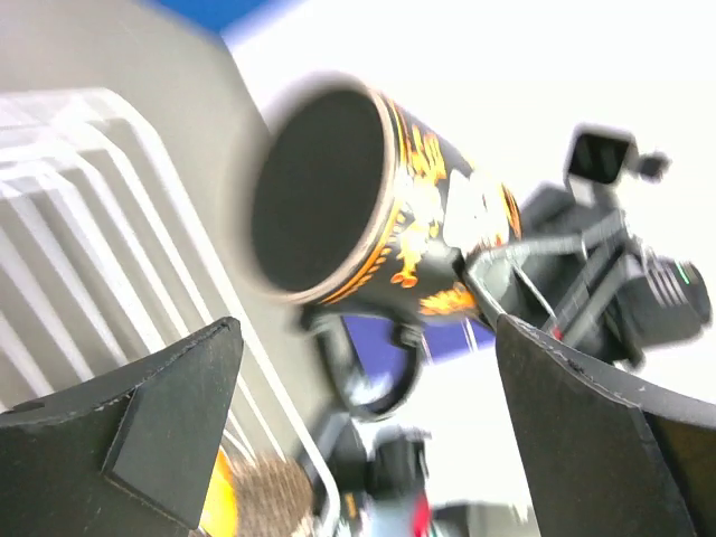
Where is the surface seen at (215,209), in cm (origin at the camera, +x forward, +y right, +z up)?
(55.8, -19.0, 7.6)

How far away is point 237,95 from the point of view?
68.0cm

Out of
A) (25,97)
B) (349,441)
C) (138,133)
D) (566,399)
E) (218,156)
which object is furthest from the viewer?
(349,441)

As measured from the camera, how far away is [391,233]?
17.4 centimetres

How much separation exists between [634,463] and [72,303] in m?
0.410

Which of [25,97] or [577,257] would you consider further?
[25,97]

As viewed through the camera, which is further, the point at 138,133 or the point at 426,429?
the point at 426,429

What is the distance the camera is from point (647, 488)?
0.221 ft

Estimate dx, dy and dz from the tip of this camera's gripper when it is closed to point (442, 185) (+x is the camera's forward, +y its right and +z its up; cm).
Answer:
(3.8, 3.3, 5.5)

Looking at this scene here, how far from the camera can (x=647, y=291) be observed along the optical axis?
0.295 m

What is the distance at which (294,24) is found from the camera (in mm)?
695

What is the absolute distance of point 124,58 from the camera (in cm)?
48.9

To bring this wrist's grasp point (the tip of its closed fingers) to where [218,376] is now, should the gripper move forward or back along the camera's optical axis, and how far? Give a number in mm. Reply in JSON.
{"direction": "back", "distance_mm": 21}

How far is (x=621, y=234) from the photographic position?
0.256 meters

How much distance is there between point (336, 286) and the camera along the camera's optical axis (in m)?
0.184

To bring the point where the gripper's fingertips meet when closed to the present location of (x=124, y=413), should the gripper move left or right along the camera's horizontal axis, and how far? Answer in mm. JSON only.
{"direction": "left", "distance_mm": 45}

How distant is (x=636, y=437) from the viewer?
70mm

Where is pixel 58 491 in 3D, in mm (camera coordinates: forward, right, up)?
(64, -45, -33)

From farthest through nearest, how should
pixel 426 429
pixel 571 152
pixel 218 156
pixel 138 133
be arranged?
1. pixel 426 429
2. pixel 218 156
3. pixel 138 133
4. pixel 571 152

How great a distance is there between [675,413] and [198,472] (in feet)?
0.352

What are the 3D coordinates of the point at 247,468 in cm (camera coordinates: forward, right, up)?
(42.2, -11.3, -19.3)

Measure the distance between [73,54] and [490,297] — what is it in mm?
471

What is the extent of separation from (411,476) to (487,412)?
0.380 metres

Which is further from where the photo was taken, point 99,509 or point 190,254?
point 190,254

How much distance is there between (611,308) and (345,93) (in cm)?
24.2

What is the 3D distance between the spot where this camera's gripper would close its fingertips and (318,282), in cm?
4.5

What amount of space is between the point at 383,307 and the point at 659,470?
0.150 meters
